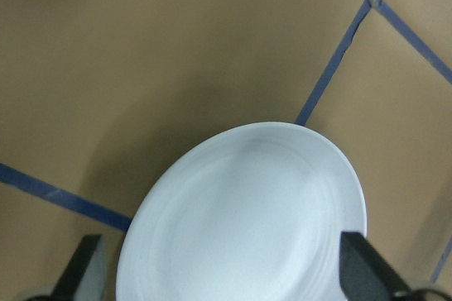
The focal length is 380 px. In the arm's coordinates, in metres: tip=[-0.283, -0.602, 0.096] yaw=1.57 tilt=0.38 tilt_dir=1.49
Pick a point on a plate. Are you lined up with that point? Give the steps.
Plate: at (241, 222)
Going straight down, the gripper lands at: (158, 178)
Gap right in the picture: about 0.070 m
Gap up in the picture: about -0.052 m
Picture right, in the arm's axes = (cos(yaw), sin(yaw)) = (cos(1.57), sin(1.57)) = (0.001, 1.000)
Picture up, in the arm's axes = (-sin(yaw), cos(yaw)) = (-1.000, 0.001)
Move = gap right * picture right + gap up * picture up = 0.070 * (0.001, 1.000) + (-0.052) * (-1.000, 0.001) = (0.052, 0.070) m
Goal = tip + move = (-0.283, -0.602) + (0.052, 0.070) = (-0.231, -0.532) m
Length of the move = sqrt(0.052^2 + 0.070^2) = 0.087 m
Lined up (within 0.02 m)? 0.087 >= 0.02, so no
